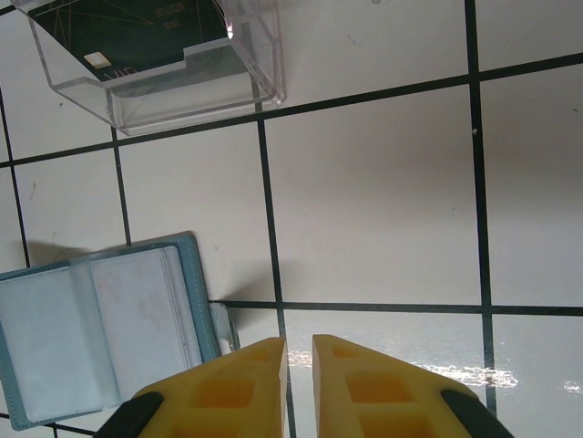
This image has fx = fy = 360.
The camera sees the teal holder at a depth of 22.8 cm.
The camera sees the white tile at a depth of 16.9 cm.
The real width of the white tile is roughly 9.5 cm.
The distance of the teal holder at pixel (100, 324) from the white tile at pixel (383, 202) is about 19.0 cm.
